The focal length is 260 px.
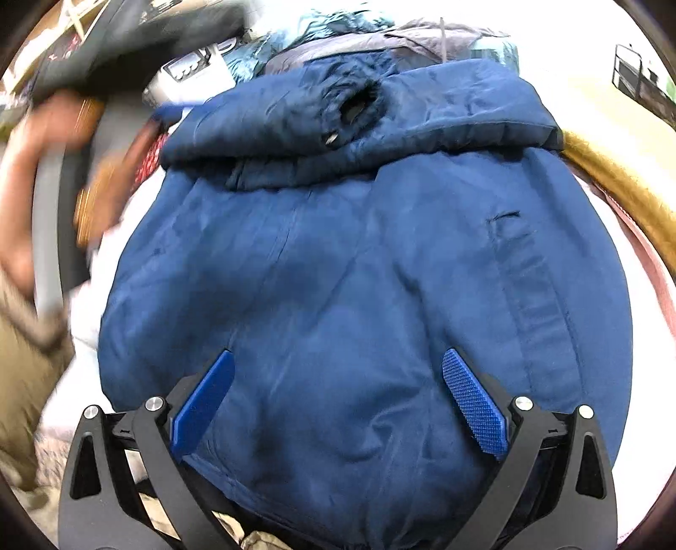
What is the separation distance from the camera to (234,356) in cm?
15.5

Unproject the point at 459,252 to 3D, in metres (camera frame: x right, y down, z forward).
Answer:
(0.073, -0.014, 0.143)

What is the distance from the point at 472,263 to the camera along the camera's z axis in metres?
0.135

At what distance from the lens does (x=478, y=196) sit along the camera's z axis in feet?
0.502

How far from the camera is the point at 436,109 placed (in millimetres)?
222

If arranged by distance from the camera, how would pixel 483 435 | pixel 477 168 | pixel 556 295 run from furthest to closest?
pixel 477 168 → pixel 556 295 → pixel 483 435

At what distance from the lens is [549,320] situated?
0.097m

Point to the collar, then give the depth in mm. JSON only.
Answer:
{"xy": [355, 101], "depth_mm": 234}

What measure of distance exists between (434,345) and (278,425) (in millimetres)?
98

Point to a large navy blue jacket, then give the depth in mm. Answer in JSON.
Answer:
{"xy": [359, 275], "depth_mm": 176}

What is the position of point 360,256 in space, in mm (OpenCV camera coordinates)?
(17, -15, 187)

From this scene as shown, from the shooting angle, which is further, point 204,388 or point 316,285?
point 316,285

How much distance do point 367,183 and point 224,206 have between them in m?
0.167

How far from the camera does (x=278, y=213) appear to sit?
24.6 cm

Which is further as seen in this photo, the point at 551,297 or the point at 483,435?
the point at 551,297

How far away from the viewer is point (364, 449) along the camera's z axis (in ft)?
0.369

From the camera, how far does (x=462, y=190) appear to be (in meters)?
0.163

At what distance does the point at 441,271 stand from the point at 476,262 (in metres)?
0.022

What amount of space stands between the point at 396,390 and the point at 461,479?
61mm
